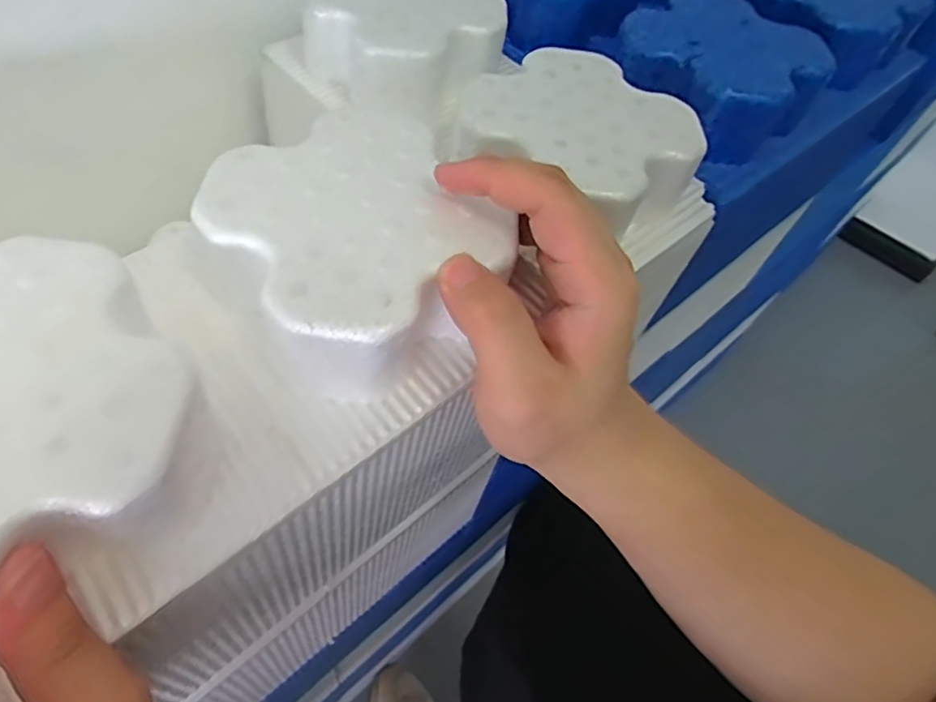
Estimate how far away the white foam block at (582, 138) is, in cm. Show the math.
Opposite edges: (468, 84), (685, 190)
Actual size ≈ 13.5 cm
Apparent size = √((685 − 468)² + (190 − 84)²) = 242 px
Focal length ≈ 600 px
Depth = focal length × actual size / apparent size = 600 × 13.5 / 242 = 33.5 cm
